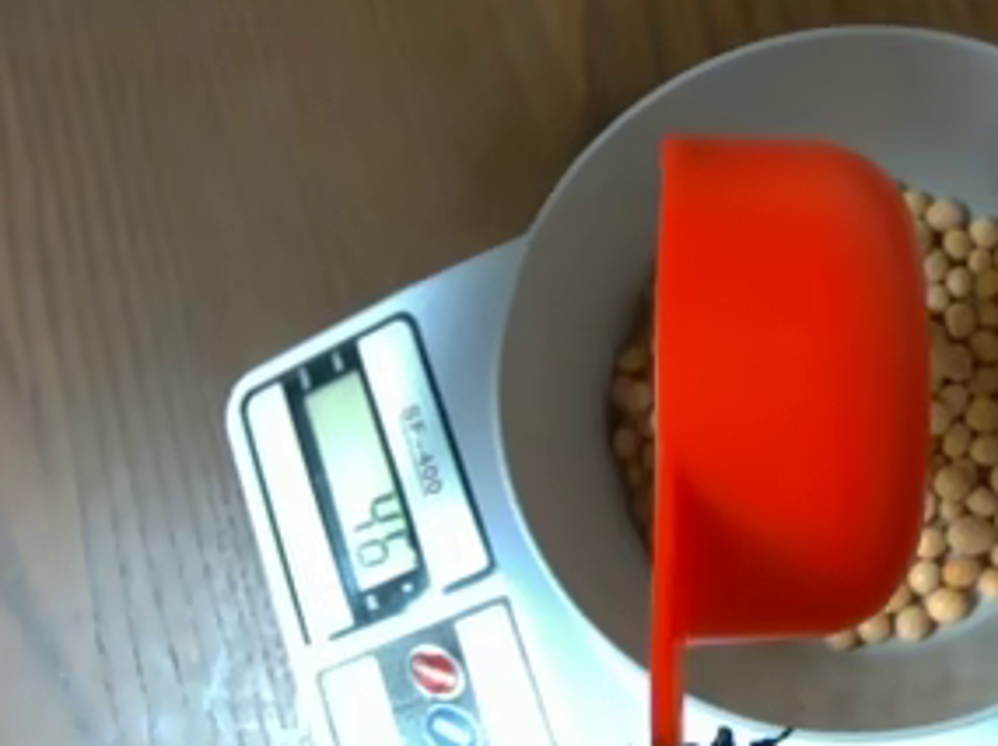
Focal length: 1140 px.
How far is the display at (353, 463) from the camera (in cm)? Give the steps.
True size ~ 5.1 cm
Edges: (330, 383), (388, 581)
Size in pixels = sqrt((388 - 330)**2 + (581 - 383)**2) = 206 px
Depth = focal length * true size / size in pixels = 1140 * 5.1 / 206 = 28.2 cm
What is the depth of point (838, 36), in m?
0.192
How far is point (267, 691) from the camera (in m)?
0.294
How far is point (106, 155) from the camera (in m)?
0.328
